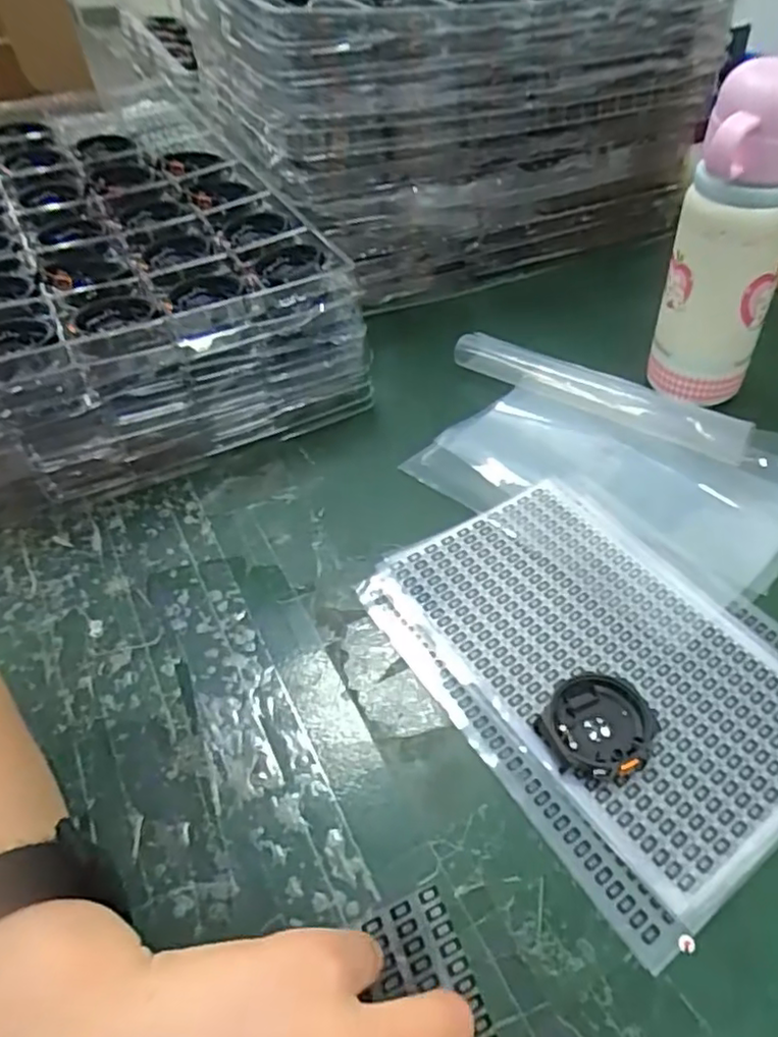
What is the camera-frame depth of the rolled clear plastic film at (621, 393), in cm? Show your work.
Opposite edges: (457, 346), (747, 446)
Actual span parallel to the image plane: about 23.1 cm
Span in the image = sqrt((747 - 457)^2 + (446 - 346)^2) = 307 px
Focal length: about 660 px
Distance = focal length * actual span / span in the image = 660 * 23.1 / 307 = 49.7 cm
